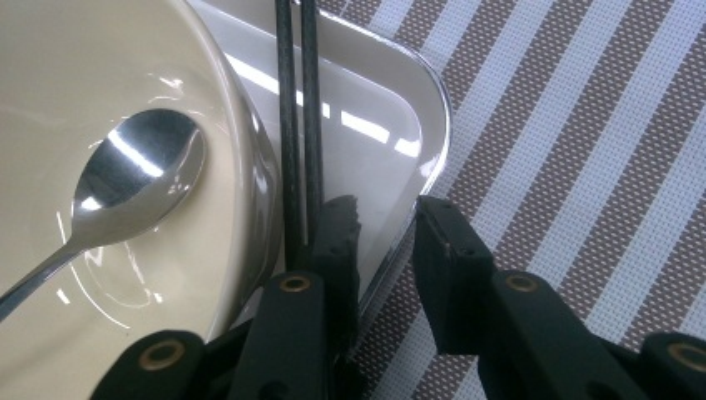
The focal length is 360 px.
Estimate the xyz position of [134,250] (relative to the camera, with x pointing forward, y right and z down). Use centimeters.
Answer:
(13.0, -7.9, 1.8)

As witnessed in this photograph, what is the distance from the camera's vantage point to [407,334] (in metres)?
0.12

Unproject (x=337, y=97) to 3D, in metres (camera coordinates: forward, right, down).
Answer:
(0.138, -0.006, -0.039)

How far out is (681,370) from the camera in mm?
50

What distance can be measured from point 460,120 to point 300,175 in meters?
0.06

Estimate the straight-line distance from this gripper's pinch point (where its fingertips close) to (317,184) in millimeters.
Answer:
24

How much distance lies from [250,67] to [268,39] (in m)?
0.01

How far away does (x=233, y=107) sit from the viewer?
6.7 cm

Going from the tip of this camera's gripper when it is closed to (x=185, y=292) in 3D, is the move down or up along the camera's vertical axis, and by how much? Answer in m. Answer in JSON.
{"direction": "down", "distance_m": 0.026}

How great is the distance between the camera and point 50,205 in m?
0.13

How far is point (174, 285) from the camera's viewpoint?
0.13 meters

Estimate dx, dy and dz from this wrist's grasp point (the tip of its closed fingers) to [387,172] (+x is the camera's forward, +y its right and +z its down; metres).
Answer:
(0.018, 0.004, -0.017)

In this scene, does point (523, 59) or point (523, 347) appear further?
point (523, 59)

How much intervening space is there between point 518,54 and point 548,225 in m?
0.06

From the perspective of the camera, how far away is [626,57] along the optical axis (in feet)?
0.40

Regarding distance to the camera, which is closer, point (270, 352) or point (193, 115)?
point (270, 352)

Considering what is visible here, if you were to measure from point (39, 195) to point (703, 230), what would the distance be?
0.22 metres

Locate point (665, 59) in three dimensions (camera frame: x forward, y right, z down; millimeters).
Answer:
(121, 105, -47)

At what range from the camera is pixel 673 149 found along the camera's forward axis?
11.7cm

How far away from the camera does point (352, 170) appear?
0.13 m

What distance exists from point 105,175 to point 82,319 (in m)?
0.05

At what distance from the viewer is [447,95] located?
114 millimetres

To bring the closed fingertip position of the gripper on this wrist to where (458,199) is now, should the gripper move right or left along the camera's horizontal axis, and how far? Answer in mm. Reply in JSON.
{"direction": "right", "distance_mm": 28}

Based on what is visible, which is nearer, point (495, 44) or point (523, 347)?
point (523, 347)

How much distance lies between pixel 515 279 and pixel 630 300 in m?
0.07
